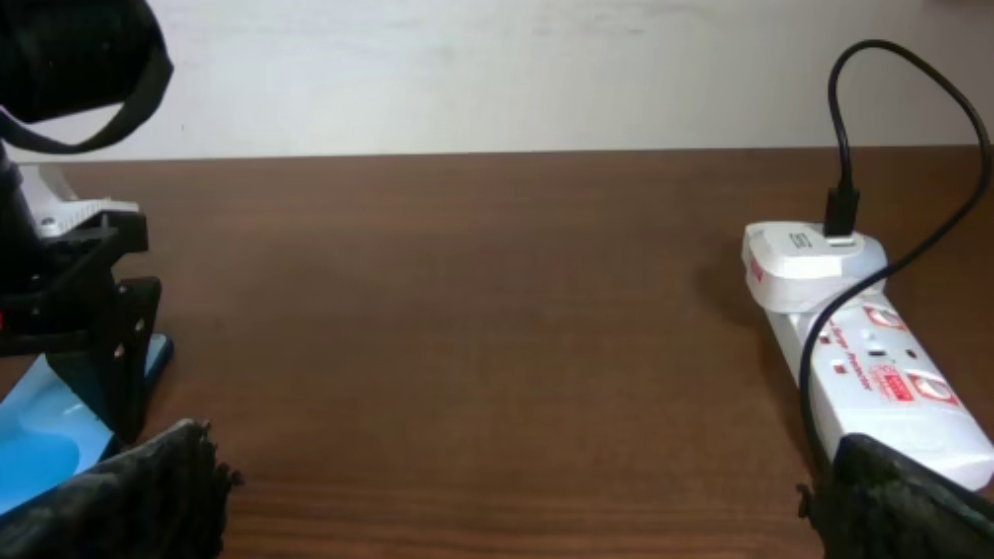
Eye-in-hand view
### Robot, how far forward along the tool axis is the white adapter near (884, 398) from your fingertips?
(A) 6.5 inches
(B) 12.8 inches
(A)

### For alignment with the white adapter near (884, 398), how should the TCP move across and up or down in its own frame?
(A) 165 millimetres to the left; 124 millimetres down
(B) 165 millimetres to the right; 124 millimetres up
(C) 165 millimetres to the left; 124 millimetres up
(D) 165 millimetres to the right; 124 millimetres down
(D)

